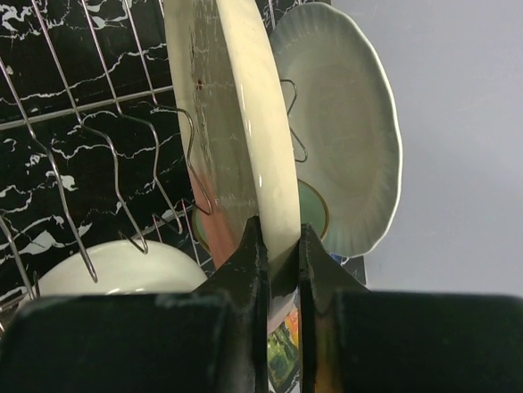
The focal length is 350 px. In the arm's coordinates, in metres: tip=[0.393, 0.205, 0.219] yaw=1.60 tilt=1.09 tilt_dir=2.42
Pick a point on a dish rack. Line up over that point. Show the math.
Dish rack: at (177, 219)
Going straight down, the gripper lands at: (82, 183)
Offset right in the picture ≈ 0.083 m
Offset up in the picture ≈ -0.046 m
Picture right, in the arm's axes = (cos(yaw), sin(yaw)) = (cos(1.60), sin(1.60)) = (-0.029, 1.000)
Picture up, in the arm's axes = (-sin(yaw), cos(yaw)) = (-1.000, -0.029)
Move = offset right * picture right + offset up * picture up = 0.083 * (-0.029, 1.000) + (-0.046) * (-1.000, -0.029) = (0.044, 0.084) m
Goal = tip + move = (0.393, 0.205) + (0.044, 0.084) = (0.437, 0.289) m
Distance to move = sqrt(0.044^2 + 0.084^2) = 0.095 m
Lined up already (within 0.02 m)? 0.095 >= 0.02, so no
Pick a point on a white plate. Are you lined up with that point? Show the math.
White plate: at (314, 40)
Going straight down, the gripper lands at: (82, 183)
Offset right in the picture ≈ 0.116 m
Offset up in the picture ≈ 0.106 m
Picture right, in the arm's axes = (cos(yaw), sin(yaw)) = (cos(1.60), sin(1.60)) = (-0.029, 1.000)
Picture up, in the arm's axes = (-sin(yaw), cos(yaw)) = (-1.000, -0.029)
Move = offset right * picture right + offset up * picture up = 0.116 * (-0.029, 1.000) + 0.106 * (-1.000, -0.029) = (-0.109, 0.113) m
Goal = tip + move = (0.393, 0.205) + (-0.109, 0.113) = (0.284, 0.318) m
Distance to move = sqrt((-0.109)^2 + 0.113^2) = 0.157 m
Lined up (within 0.02 m)? 0.157 >= 0.02, so no
